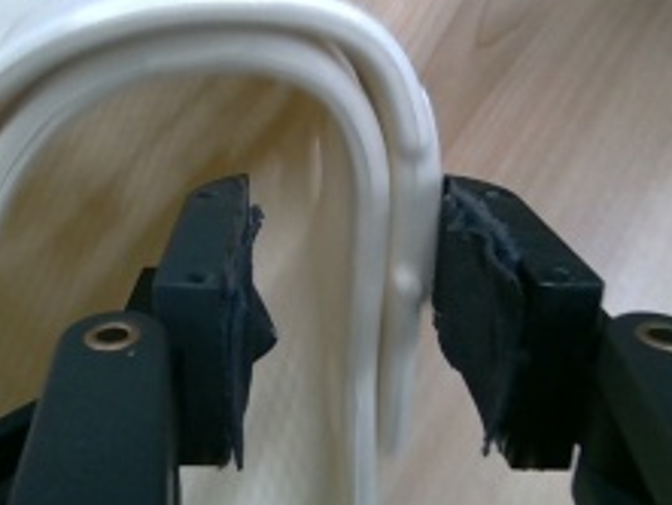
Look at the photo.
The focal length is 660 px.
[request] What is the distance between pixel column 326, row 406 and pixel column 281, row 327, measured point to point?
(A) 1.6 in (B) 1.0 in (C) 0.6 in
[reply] (B)
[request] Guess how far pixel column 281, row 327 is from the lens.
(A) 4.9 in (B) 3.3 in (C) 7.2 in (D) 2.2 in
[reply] (C)
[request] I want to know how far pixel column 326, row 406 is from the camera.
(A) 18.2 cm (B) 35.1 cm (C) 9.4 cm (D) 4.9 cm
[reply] (A)
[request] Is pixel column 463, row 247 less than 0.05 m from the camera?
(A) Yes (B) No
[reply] (B)
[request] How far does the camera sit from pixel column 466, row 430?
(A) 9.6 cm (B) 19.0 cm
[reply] (B)
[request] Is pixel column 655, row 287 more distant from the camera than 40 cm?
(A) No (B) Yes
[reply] (A)
